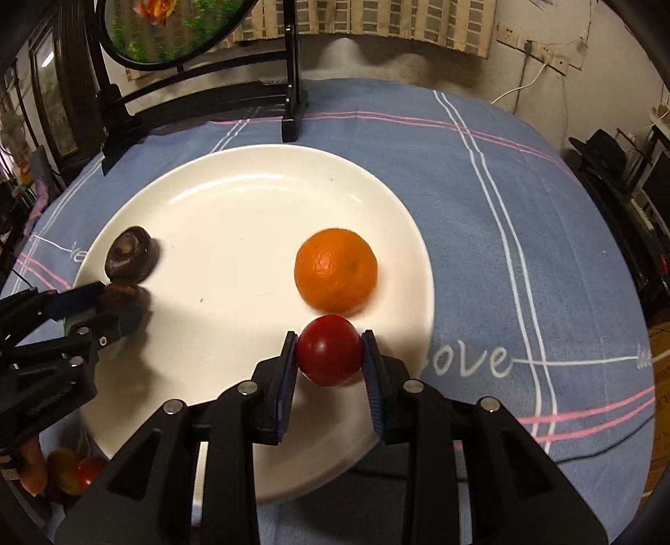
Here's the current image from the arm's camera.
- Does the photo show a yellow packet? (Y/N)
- N
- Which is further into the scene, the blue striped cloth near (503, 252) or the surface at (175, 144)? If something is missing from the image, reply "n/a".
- The surface at (175, 144) is further away.
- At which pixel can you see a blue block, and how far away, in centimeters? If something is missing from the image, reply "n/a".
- n/a
